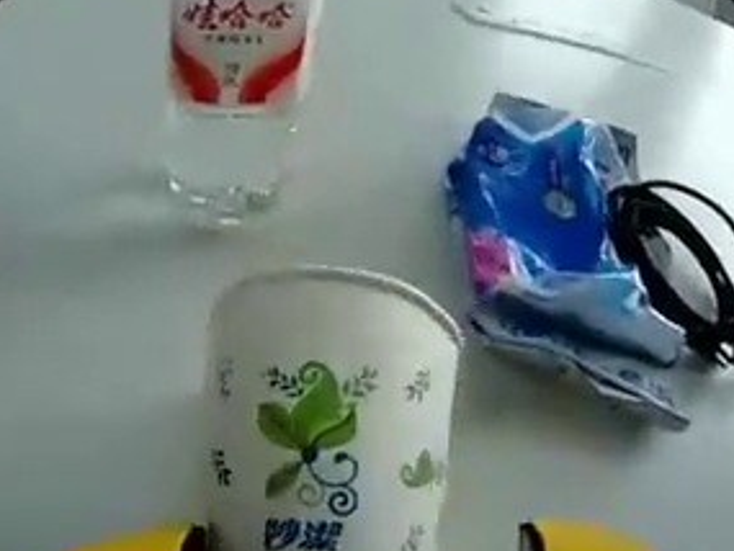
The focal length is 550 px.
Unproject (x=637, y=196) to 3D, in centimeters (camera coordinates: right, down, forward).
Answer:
(14.5, -4.3, 26.5)

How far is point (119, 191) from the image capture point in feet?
0.75

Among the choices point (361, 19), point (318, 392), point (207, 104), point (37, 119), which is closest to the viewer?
point (318, 392)

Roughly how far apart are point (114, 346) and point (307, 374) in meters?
0.11

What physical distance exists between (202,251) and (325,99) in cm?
14.7

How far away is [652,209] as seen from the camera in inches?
10.81

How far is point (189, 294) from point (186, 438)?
0.06 meters

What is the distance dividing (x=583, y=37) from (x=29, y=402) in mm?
623

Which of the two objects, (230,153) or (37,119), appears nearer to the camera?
(230,153)

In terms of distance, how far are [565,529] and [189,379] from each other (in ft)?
0.42

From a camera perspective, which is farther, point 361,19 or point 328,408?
point 361,19

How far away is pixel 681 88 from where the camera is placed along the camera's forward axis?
52.8 centimetres

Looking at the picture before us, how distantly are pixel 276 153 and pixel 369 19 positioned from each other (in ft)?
0.92

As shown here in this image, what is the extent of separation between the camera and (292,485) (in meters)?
0.10

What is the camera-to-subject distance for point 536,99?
0.39m

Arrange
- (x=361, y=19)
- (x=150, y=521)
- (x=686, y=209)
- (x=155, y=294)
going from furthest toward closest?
(x=361, y=19) → (x=686, y=209) → (x=155, y=294) → (x=150, y=521)

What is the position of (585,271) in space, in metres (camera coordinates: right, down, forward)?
(0.092, -0.002, 0.216)

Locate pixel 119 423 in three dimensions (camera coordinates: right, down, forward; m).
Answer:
(-0.080, 0.047, 0.159)

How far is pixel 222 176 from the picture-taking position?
0.20 meters

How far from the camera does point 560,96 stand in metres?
0.40

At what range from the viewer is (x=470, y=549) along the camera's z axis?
0.15 metres

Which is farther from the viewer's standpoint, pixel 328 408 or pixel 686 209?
pixel 686 209

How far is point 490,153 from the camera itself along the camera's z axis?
0.27m
